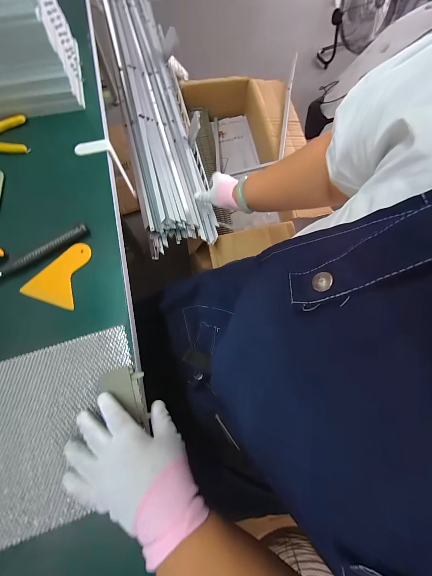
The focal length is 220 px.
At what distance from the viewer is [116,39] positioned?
60.5cm

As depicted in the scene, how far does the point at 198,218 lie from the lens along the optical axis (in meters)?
0.564

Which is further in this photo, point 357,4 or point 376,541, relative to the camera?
point 357,4

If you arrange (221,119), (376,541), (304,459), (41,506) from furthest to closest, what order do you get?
(221,119) > (41,506) > (304,459) > (376,541)

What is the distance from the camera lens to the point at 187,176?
588 mm

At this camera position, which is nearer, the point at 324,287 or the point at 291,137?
the point at 324,287

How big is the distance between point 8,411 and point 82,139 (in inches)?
19.84

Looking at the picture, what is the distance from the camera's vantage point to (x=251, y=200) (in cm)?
42.8

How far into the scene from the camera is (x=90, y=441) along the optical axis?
0.254m

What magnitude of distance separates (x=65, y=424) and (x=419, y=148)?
429mm

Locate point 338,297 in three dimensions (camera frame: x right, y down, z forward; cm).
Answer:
(8.0, 0.6, 14.5)

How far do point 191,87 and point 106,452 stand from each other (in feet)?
3.304

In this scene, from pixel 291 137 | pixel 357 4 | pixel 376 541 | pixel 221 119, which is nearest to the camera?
pixel 376 541

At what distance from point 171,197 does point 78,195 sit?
21.2 centimetres

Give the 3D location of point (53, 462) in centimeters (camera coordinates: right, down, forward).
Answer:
(-19.7, 21.2, 27.0)

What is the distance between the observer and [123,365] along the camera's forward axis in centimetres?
30.7

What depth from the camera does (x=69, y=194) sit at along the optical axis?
20.10 inches

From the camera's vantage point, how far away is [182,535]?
183mm

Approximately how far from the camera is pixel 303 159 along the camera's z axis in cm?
34.6

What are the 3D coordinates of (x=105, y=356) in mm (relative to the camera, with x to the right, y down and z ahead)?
(-153, 95, 309)

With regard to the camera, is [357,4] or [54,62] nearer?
[54,62]

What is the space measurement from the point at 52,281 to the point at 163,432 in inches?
10.73

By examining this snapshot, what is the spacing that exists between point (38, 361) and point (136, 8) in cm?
116.1
